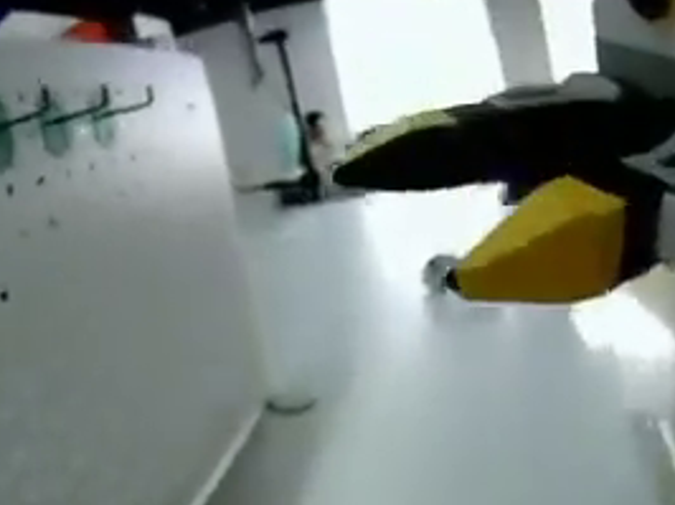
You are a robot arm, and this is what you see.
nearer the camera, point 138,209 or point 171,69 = point 138,209
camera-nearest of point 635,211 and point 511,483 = point 635,211
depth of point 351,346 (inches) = 27.5
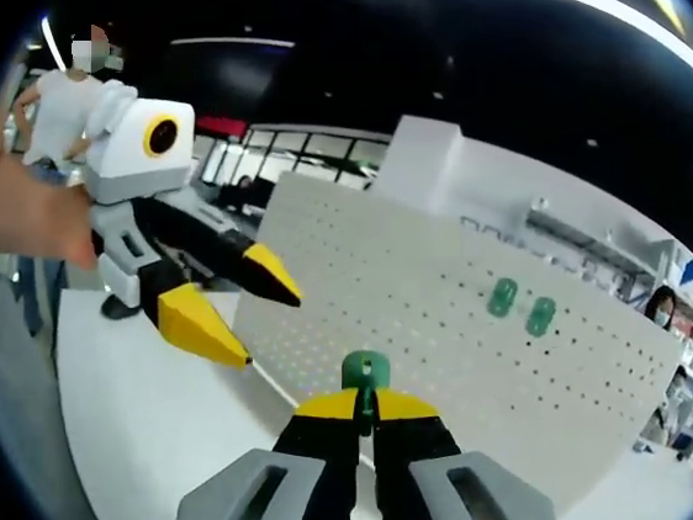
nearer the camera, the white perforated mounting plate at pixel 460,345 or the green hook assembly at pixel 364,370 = green hook assembly
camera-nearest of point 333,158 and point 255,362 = point 255,362
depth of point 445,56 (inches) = 66.8
